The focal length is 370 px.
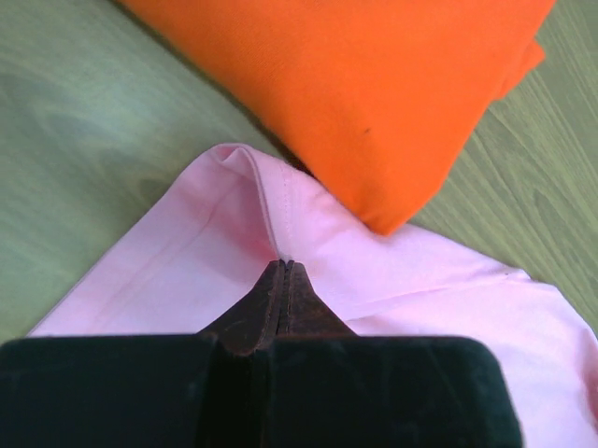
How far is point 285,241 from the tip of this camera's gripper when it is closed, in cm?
4.2

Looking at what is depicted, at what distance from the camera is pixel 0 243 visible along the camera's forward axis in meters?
0.157

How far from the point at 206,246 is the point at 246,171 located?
43 millimetres

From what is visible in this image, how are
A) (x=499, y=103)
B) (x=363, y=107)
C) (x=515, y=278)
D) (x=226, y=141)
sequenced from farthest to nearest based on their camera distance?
(x=515, y=278), (x=499, y=103), (x=226, y=141), (x=363, y=107)

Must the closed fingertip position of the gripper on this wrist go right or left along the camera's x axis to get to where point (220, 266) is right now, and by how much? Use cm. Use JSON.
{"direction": "left", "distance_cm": 3.7}

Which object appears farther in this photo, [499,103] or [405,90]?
[499,103]

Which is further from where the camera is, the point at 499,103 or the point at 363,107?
the point at 499,103

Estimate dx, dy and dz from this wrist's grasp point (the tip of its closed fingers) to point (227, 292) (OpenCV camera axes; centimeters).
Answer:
(-3.4, 1.8, 4.6)

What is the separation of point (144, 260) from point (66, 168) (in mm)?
54

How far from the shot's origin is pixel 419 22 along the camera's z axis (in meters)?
0.171

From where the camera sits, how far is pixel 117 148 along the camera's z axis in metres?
0.167

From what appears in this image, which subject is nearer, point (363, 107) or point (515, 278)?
point (363, 107)

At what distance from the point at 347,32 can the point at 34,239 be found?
0.165m

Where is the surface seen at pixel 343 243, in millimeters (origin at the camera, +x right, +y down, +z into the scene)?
(24, 8, 210)

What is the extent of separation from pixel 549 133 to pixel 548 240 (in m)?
0.082

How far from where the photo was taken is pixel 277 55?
14.6 cm

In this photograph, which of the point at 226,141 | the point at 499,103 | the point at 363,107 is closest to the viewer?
the point at 363,107

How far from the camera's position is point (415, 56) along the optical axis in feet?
0.563

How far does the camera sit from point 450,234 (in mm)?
248

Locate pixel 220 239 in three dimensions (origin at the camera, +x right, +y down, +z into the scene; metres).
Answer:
(-0.041, 0.005, 0.188)

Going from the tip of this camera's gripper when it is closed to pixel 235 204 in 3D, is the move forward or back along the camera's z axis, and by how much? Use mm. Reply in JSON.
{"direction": "forward", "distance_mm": 36}

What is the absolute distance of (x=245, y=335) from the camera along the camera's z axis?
76 mm

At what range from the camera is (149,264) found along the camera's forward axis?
179mm

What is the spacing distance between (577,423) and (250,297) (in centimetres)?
38.8

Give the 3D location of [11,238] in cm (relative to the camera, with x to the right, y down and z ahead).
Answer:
(-12.7, 0.4, 15.8)

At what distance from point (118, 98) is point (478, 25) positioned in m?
0.180

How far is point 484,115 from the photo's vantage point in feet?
0.793
